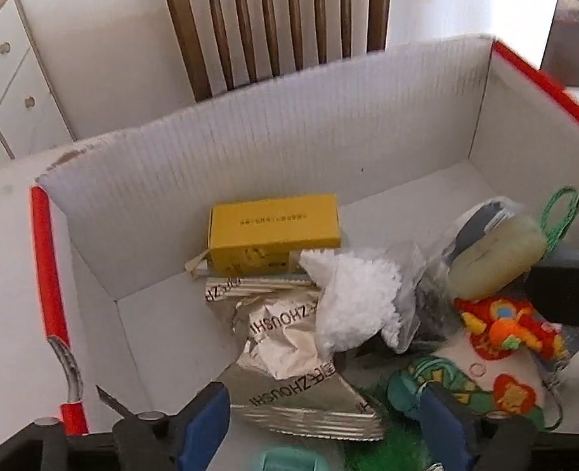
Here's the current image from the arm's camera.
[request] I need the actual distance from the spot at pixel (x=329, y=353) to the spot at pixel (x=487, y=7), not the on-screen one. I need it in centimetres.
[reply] Close to 114.6 centimetres.
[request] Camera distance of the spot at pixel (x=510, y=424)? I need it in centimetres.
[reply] Looks like 8.8 centimetres.
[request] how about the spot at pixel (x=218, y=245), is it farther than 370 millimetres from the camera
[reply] No
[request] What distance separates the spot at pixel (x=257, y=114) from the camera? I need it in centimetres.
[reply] Maybe 24.3 centimetres.
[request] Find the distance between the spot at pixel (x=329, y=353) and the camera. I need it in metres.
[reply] Around 0.205 metres.
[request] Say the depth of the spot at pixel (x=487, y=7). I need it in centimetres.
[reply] About 103.0 centimetres from the camera.
